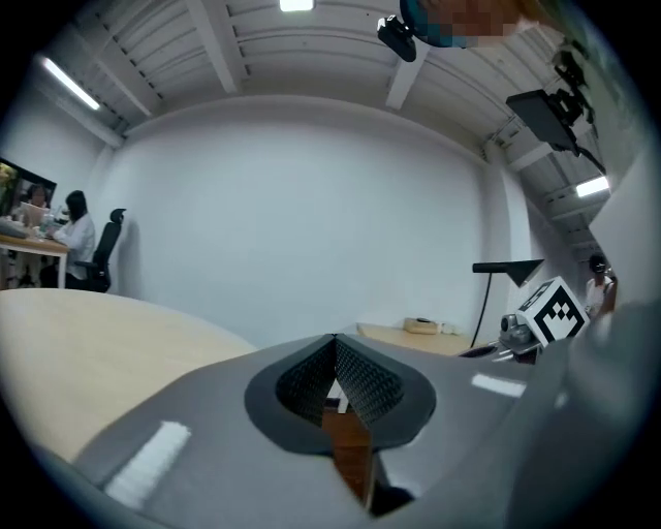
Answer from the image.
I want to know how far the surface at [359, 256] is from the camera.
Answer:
About 1.092 m from the camera.
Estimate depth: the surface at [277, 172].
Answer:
I'd estimate 1.079 m.
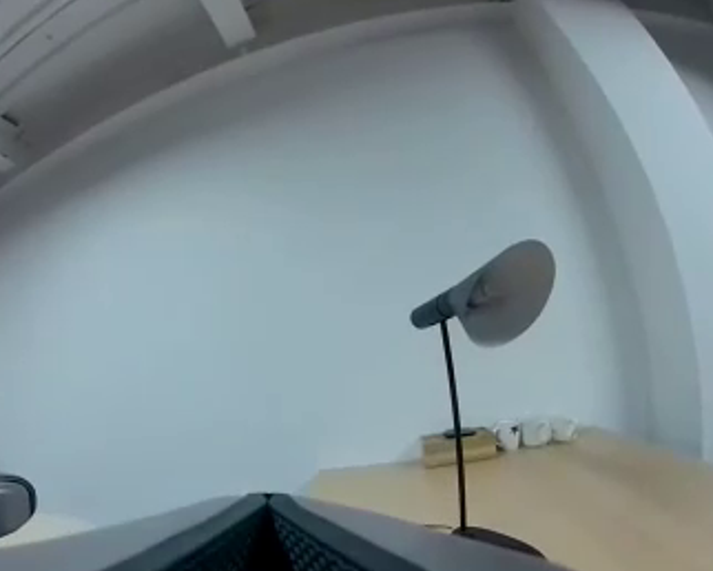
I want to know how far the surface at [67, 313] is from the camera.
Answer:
About 1.315 m from the camera.
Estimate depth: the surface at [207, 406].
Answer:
I'd estimate 1.187 m.
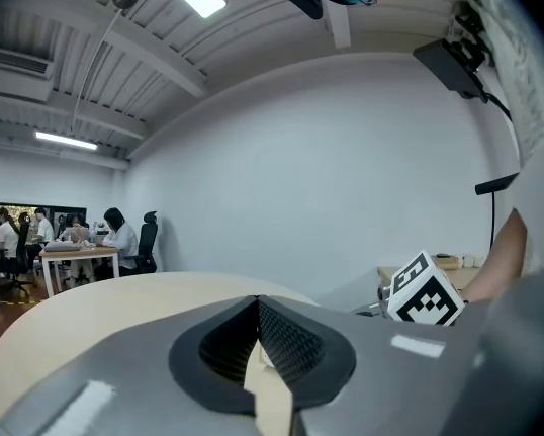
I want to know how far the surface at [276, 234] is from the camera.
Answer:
About 1.278 m from the camera.
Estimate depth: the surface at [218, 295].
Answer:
I'd estimate 0.535 m.
